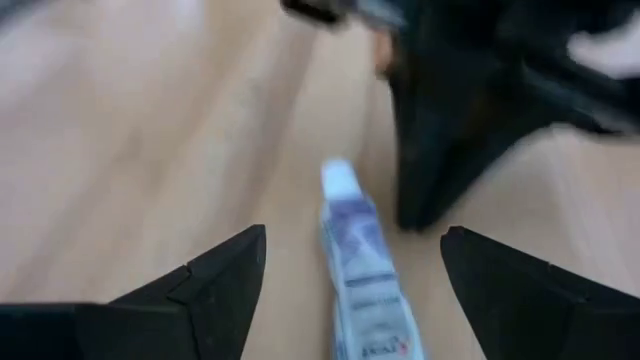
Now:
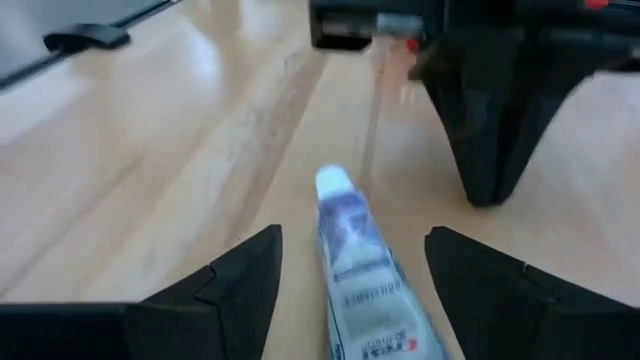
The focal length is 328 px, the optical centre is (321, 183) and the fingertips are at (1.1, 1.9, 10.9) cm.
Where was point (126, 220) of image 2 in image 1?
[132, 213]
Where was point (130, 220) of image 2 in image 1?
[136, 213]
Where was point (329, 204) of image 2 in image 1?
[340, 207]
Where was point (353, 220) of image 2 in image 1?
[366, 230]
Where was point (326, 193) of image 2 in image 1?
[334, 193]
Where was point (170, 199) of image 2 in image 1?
[172, 190]
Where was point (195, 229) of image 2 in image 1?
[198, 224]
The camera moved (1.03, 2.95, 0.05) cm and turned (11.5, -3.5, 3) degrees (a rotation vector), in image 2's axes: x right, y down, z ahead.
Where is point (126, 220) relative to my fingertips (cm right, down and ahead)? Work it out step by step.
In image 1: (132, 213)
Lens distortion: small
Corrected for the turn = (132, 213) rotated by (-11.5, 3.5, -3) degrees = (154, 289)
Disparity in y = 289 - 220 = 69 px
Pixels from centre = 289 - 183 = 106 px
Depth = (focal length * move down - pixels from centre * move ahead) / disparity = (328 * 2.95 - 106 * 0.05) / 69 = (967.6 - 5.3) / 69 = 962.3 / 69 = 13.9 cm
Right of the camera = (x - centre x) * depth / focal length = (126 - 321) * 13.9 / 328 = -8.3 cm
Down from the camera = (y - centre y) * depth / focal length = (220 - 183) * 13.9 / 328 = 1.6 cm
From the fingertips = (right, down, depth) - fingertips = (-8.3, 1.6, 13.9) - (1.1, 1.9, 10.9) = (-9.4, -0.3, 3.0) cm
Between the fingers? no
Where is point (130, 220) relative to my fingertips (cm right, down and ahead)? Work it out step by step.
In image 1: (136, 213)
Lens distortion: small
Corrected for the turn = (136, 213) rotated by (-11.5, 3.5, -3) degrees = (158, 289)
Disparity in y = 289 - 220 = 69 px
Pixels from centre = 289 - 183 = 106 px
Depth = (focal length * move down - pixels from centre * move ahead) / disparity = (328 * 2.95 - 106 * 0.05) / 69 = (967.6 - 5.3) / 69 = 962.3 / 69 = 13.9 cm
Right of the camera = (x - centre x) * depth / focal length = (130 - 321) * 13.9 / 328 = -8.1 cm
Down from the camera = (y - centre y) * depth / focal length = (220 - 183) * 13.9 / 328 = 1.6 cm
From the fingertips = (right, down, depth) - fingertips = (-8.1, 1.6, 13.9) - (1.1, 1.9, 10.9) = (-9.2, -0.3, 3.0) cm
Between the fingers? no
